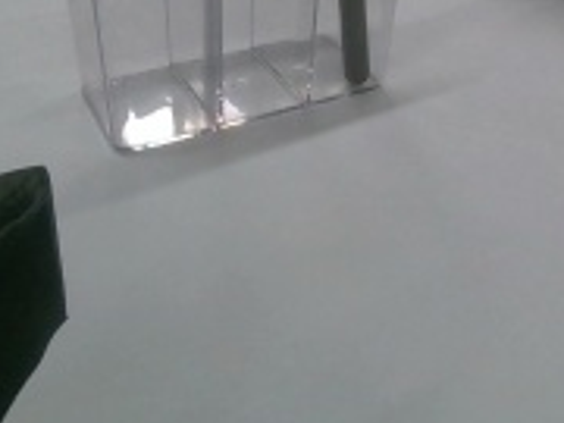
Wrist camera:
what is distance of the spot at pixel <330, 148> to the camera
27.5 cm

what is distance of the spot at pixel <349, 386> to the camera
19.4 cm

what is distance of the spot at pixel <349, 57> to the camera
28.8 cm

what is distance of the spot at pixel <308, 32> to the camera
26.8 cm

what is distance of the spot at pixel <311, 123> to the camera
28.8 cm

